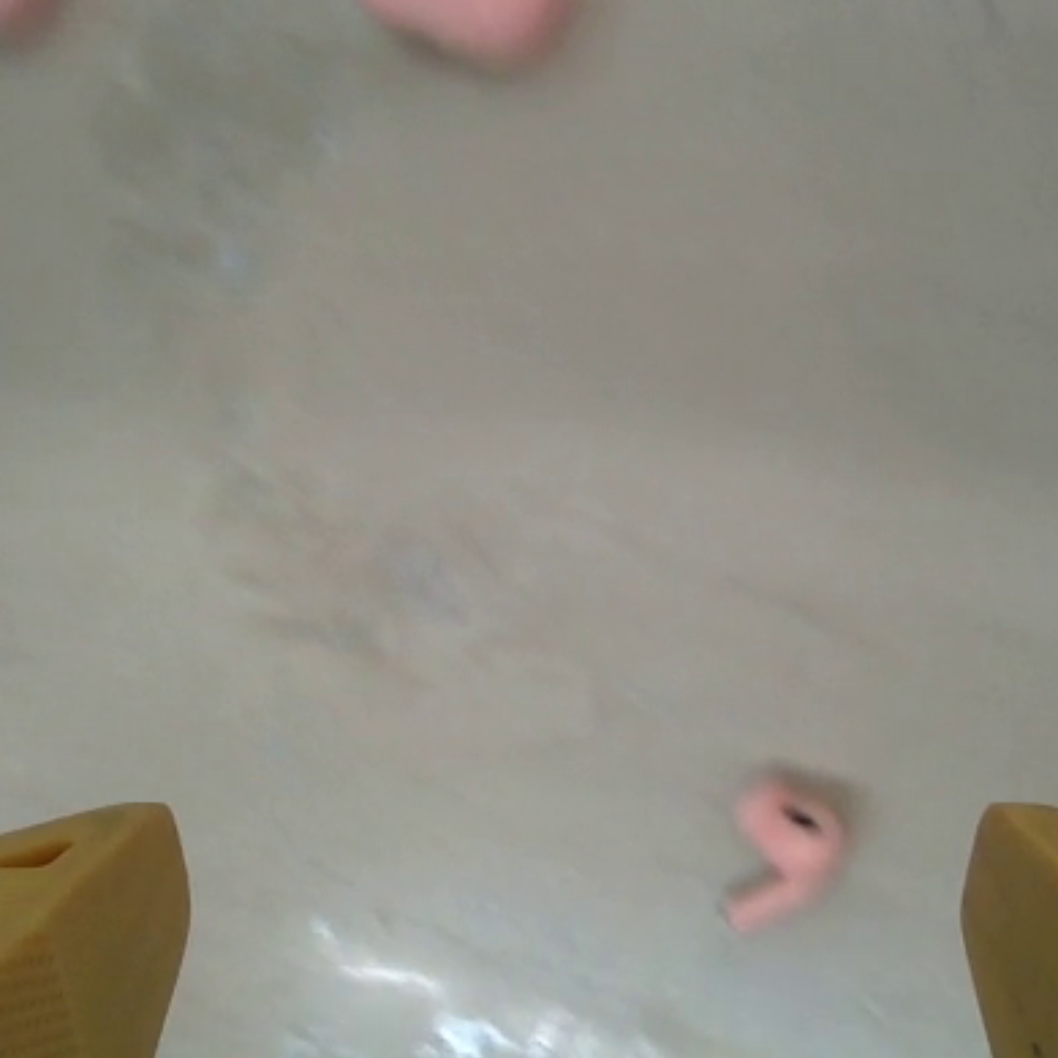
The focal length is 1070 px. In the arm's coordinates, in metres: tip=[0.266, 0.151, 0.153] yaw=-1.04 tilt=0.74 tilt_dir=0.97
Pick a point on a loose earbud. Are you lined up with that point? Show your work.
Loose earbud: pixel (781, 844)
Where the gripper would land if it went straight down: (819, 752)
Offset right in the image ~ -0.006 m
Offset up in the image ~ -0.018 m
Image right, in the arm's axes = (cos(yaw), sin(yaw)) = (cos(-1.04), sin(-1.04)) = (0.506, -0.862)
Image up, in the arm's axes = (-sin(yaw), cos(yaw)) = (0.862, 0.506)
Move = offset right * image right + offset up * image up = -0.006 * (0.506, -0.862) + (-0.018) * (0.862, 0.506) = (-0.019, -0.004) m
Target = tip + move = (0.266, 0.151) + (-0.019, -0.004) = (0.247, 0.147) m
Length of the move = sqrt((-0.019)**2 + (-0.004)**2) = 0.019 m
Lined up (within 0.02 m)? 0.019 < 0.02, so yes
